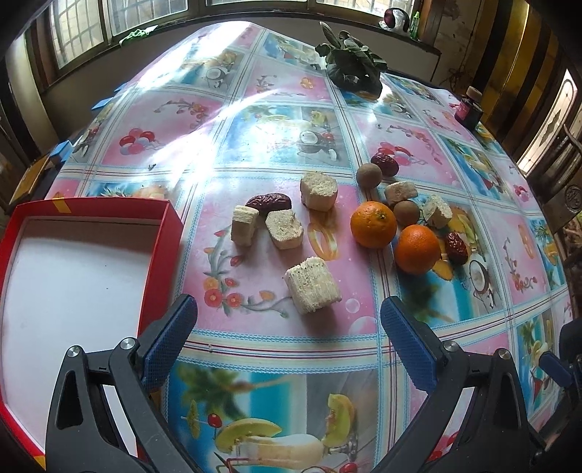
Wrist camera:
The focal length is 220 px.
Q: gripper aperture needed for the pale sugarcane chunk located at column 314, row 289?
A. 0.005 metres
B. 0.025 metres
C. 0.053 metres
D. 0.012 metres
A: B. 0.025 metres
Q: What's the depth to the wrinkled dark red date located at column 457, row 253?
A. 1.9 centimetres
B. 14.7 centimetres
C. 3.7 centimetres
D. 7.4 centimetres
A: B. 14.7 centimetres
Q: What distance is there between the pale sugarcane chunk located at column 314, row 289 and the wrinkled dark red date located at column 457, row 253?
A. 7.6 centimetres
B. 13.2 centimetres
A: B. 13.2 centimetres
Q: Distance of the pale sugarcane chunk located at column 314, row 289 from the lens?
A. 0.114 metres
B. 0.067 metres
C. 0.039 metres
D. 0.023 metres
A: A. 0.114 metres
